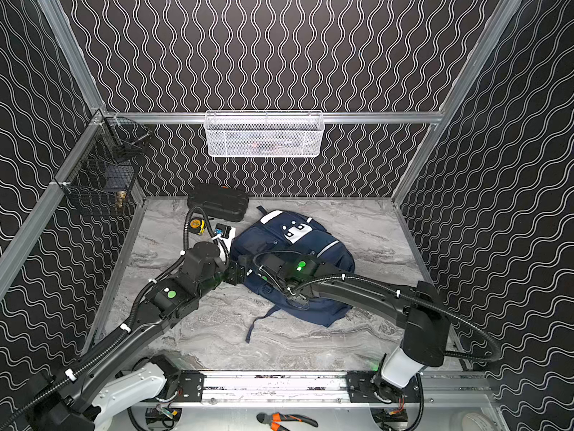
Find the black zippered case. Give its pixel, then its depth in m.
(230, 203), 1.126 m
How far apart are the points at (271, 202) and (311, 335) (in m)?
0.596
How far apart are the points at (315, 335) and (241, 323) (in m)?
0.239
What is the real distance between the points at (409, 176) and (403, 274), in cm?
42.3
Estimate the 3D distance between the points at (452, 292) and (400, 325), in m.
0.622
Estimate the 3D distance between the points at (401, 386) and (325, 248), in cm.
41.0
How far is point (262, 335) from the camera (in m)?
0.852
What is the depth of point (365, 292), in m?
0.495
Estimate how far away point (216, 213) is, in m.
1.119
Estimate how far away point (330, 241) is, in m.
0.911
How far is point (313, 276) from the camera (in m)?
0.552
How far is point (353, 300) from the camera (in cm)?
50.8
